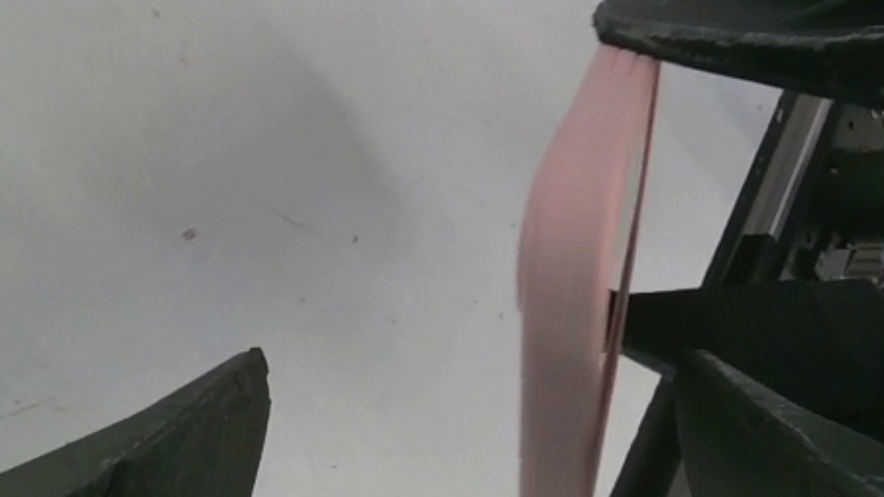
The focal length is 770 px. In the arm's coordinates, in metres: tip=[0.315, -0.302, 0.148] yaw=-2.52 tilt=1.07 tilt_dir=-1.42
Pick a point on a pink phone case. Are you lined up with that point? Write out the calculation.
Pink phone case: at (592, 175)
Where the gripper would land if lowered vertically: (214, 334)
Offset right in the image: about -0.012 m, ignoring height (the point only appears right of the landing spot because of the viewpoint)
Offset up in the image: about 0.031 m
Image right, in the arm's axes = (cos(yaw), sin(yaw)) = (cos(-2.52), sin(-2.52)) = (-0.813, -0.582)
Image up, in the arm's axes = (-sin(yaw), cos(yaw)) = (0.582, -0.813)
Move = offset right * image right + offset up * image up = -0.012 * (-0.813, -0.582) + 0.031 * (0.582, -0.813) = (0.028, -0.018) m
New position = tip + move = (0.315, -0.302) + (0.028, -0.018) = (0.343, -0.320) m
Length of the move = sqrt(0.028^2 + (-0.018)^2) = 0.033 m
Lined up (within 0.02 m)? 0.033 >= 0.02, so no
